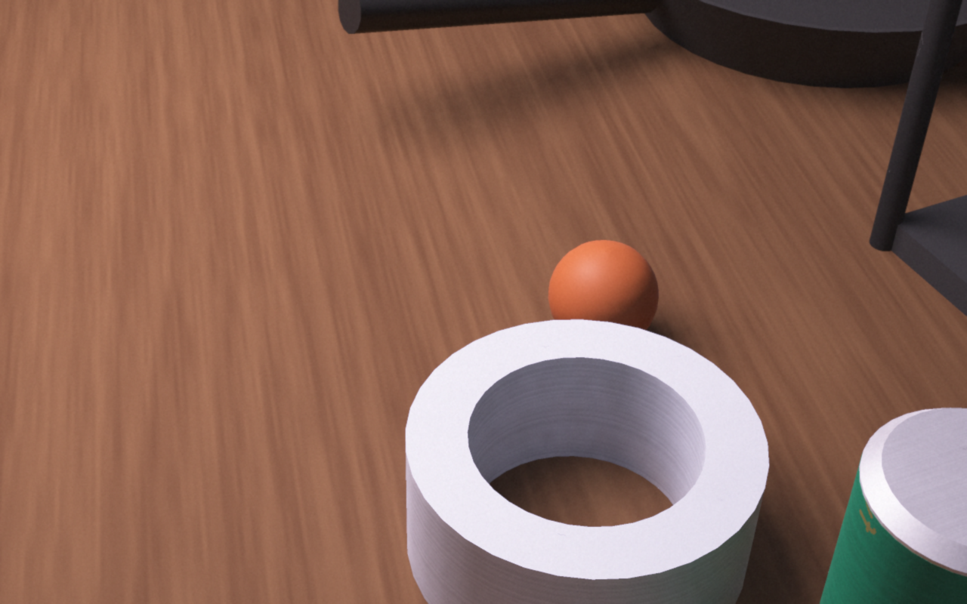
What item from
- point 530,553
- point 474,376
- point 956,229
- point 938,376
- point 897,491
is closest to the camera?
point 897,491

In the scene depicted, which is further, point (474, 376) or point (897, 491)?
point (474, 376)

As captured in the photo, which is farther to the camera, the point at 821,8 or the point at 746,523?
the point at 821,8

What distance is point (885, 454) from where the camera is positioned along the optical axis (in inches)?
12.63

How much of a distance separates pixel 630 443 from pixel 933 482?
185 mm

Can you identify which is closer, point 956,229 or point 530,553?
point 530,553

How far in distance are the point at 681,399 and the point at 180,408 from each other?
0.614ft

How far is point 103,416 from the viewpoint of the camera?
1.685ft

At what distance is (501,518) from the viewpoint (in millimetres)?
417

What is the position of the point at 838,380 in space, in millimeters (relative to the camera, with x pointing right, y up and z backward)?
(137, -31, -539)

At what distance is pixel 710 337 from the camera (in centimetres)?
55.7

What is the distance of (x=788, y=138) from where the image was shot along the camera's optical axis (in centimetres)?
67.2

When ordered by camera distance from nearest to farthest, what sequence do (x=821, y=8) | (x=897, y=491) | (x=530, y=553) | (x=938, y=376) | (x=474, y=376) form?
(x=897, y=491)
(x=530, y=553)
(x=474, y=376)
(x=938, y=376)
(x=821, y=8)

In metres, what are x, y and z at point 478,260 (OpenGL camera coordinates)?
(-0.002, 0.017, -0.591)

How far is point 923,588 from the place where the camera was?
1.010 ft

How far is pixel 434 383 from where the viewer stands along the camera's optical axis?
461mm

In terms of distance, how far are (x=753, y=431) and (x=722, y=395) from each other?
1.8 centimetres

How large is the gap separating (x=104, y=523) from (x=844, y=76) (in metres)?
0.43

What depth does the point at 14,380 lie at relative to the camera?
52.7 cm

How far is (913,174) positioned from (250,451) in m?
0.29

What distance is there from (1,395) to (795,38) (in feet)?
1.31

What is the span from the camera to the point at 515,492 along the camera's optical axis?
0.49 metres

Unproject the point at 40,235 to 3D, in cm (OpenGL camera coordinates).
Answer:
(-19.0, 2.8, -59.7)
